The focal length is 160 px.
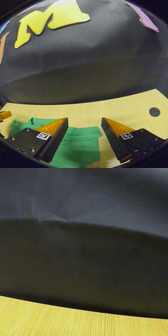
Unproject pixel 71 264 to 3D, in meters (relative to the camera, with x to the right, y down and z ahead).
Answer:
(-0.019, 0.021, 0.249)

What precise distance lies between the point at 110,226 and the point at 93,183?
7.8 centimetres

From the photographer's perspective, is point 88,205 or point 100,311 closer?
point 88,205

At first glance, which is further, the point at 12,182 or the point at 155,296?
the point at 155,296

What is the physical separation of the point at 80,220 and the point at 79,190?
0.174 ft

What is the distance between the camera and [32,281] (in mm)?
275

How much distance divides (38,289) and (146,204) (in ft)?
0.807

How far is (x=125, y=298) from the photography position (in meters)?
0.260

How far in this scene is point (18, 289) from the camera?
0.288 meters

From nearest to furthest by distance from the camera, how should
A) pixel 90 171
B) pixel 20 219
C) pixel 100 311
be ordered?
pixel 90 171 < pixel 20 219 < pixel 100 311

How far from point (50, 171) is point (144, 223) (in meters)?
0.166

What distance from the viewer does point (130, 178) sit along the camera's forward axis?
0.654 feet

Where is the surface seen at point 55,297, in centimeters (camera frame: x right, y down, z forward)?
(-5.5, 9.6, 28.2)

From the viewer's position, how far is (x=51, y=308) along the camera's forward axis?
10.40 inches

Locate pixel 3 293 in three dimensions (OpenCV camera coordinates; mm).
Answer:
(-176, 93, 299)

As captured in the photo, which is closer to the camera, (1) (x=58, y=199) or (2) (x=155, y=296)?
(1) (x=58, y=199)

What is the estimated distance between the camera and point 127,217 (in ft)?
0.696

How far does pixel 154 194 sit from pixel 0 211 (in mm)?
237

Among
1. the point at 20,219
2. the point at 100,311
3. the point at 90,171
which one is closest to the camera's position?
the point at 90,171

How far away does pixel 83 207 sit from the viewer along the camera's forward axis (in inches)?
8.61

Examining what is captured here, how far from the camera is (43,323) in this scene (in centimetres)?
22.4

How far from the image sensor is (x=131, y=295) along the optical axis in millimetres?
256

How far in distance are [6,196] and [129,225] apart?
0.199 metres
